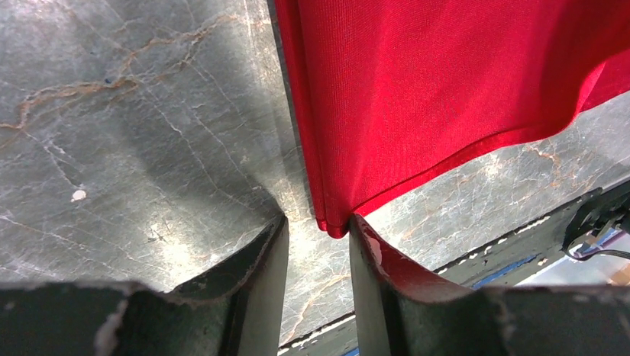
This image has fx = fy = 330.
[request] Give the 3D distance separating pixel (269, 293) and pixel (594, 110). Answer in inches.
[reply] 10.0 inches
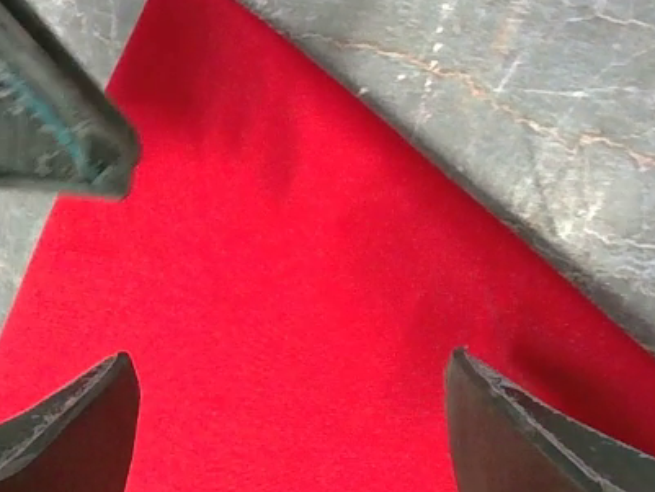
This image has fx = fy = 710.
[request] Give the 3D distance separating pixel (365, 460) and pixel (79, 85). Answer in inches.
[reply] 5.2 inches
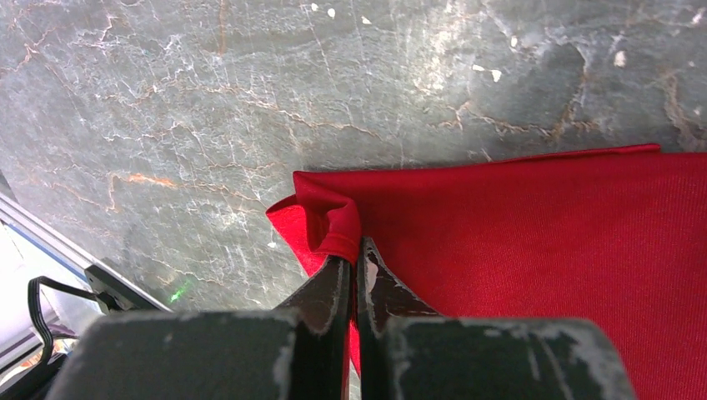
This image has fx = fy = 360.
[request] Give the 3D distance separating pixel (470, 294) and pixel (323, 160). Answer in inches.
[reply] 3.4 inches
